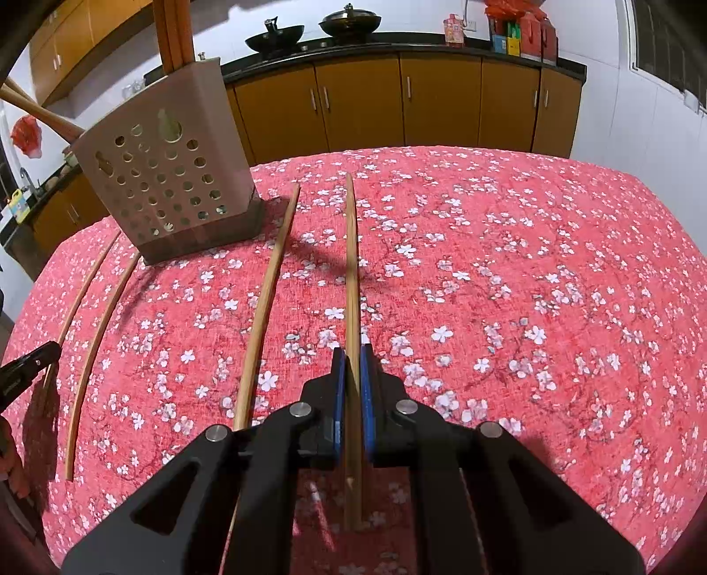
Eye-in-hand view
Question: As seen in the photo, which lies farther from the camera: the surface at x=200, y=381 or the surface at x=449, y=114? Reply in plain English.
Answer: Comparing how far the surface at x=200, y=381 and the surface at x=449, y=114 are from the camera, the farther is the surface at x=449, y=114.

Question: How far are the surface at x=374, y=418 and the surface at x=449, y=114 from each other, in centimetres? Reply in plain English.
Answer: The Euclidean distance from the surface at x=374, y=418 to the surface at x=449, y=114 measures 142.0 centimetres.

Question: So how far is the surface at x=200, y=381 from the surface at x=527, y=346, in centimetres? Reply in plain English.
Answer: A straight line from the surface at x=200, y=381 to the surface at x=527, y=346 would be 17.7 centimetres long.

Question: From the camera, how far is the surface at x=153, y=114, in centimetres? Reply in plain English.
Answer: The surface at x=153, y=114 appears at a camera distance of 11.0 centimetres.

